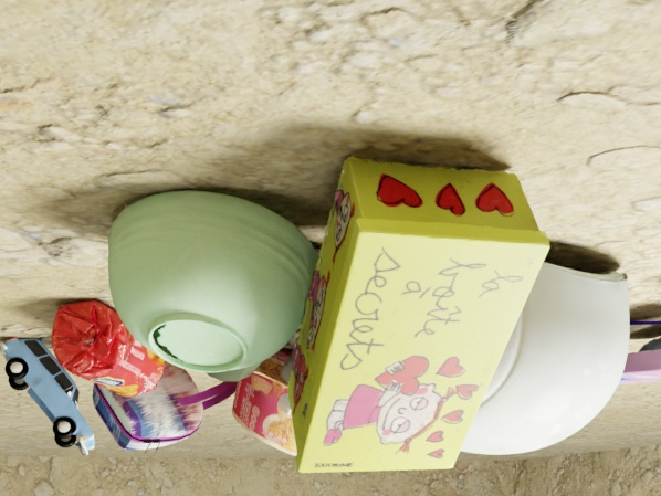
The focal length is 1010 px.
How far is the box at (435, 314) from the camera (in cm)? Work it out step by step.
Endpoints: (455, 169), (377, 472)
Real size ≈ 20.7 cm
Apparent size = √((455 - 377)² + (472 - 169)²) = 313 px
Distance = focal length · real size / apparent size = 1010 · 20.7 / 313 = 66.8 cm
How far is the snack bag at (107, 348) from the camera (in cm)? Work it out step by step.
Endpoints: (53, 321), (162, 375)
Real size ≈ 12.2 cm
Apparent size = √((162 - 53)² + (375 - 321)²) = 122 px
Distance = focal length · real size / apparent size = 1010 · 12.2 / 122 = 101.0 cm
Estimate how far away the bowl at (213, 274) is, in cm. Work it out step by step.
Endpoints: (108, 282), (311, 282)
Real size ≈ 14.0 cm
Apparent size = 311 - 108 = 203 px
Distance = focal length · real size / apparent size = 1010 · 14.0 / 203 = 69.7 cm
